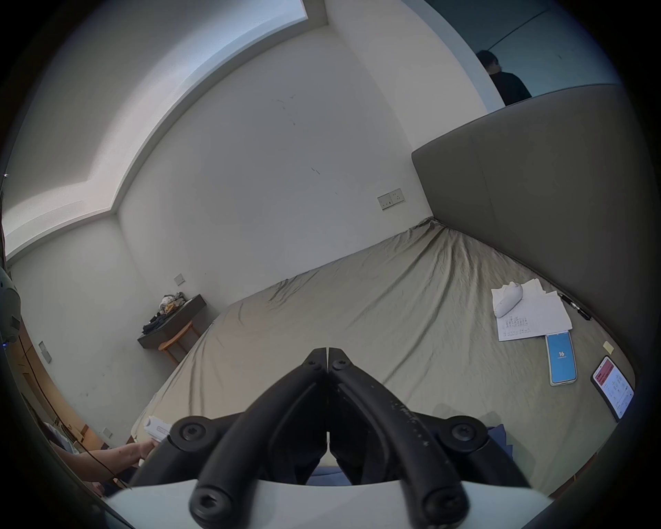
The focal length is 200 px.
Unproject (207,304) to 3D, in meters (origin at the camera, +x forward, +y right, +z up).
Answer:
(1.805, -1.327, -0.427)

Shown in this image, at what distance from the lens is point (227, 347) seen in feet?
3.14

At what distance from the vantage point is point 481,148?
430 millimetres

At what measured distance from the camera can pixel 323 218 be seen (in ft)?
4.51

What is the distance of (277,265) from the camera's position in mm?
1547

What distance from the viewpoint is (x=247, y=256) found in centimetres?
154.6

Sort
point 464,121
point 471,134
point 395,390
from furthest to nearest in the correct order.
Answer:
point 464,121
point 471,134
point 395,390

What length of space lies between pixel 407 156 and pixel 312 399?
1.44m

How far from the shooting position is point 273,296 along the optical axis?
1388 millimetres

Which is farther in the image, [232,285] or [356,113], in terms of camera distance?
[232,285]

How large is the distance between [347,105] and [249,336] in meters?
1.60

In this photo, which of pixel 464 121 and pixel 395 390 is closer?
pixel 395 390

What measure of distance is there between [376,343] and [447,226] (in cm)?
90.9

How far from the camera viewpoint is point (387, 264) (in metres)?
1.01

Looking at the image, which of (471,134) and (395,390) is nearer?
(395,390)

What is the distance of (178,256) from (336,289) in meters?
1.73

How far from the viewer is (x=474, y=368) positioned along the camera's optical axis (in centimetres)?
32.1

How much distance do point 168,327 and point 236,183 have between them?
1385mm

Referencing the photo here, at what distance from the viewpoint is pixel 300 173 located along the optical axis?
126.9 cm

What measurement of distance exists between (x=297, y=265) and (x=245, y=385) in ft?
3.36

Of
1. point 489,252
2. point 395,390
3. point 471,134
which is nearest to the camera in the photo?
point 395,390

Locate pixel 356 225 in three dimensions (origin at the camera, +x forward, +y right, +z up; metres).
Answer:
(1.372, 0.184, 0.279)

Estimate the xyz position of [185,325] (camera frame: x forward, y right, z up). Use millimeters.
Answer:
(1452, -1365, -568)
